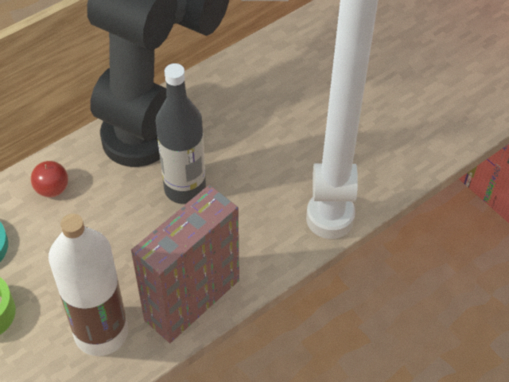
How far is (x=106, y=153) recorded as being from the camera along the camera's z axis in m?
1.701

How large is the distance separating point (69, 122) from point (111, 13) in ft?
1.964

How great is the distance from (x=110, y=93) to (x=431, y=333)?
3.482 feet

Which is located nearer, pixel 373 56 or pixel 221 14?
pixel 221 14

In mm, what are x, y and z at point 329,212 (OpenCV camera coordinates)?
(127, 36, 1567)

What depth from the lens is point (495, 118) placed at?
176.9 cm

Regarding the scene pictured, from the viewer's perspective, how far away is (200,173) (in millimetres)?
1600

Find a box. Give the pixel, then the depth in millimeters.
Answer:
[188,263], 1360 millimeters

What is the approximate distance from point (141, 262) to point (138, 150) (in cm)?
38.1

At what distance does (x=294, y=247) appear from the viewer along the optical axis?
1.595 meters

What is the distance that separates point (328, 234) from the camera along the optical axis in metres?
1.590

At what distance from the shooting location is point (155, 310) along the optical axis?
1.431 meters

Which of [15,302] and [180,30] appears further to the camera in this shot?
[180,30]

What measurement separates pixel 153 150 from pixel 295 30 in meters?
0.436

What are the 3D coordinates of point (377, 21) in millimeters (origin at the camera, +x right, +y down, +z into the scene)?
(255, -352, 1924)

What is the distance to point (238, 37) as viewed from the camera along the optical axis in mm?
2212

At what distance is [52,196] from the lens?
5.351 ft

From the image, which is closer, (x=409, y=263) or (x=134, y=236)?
(x=134, y=236)
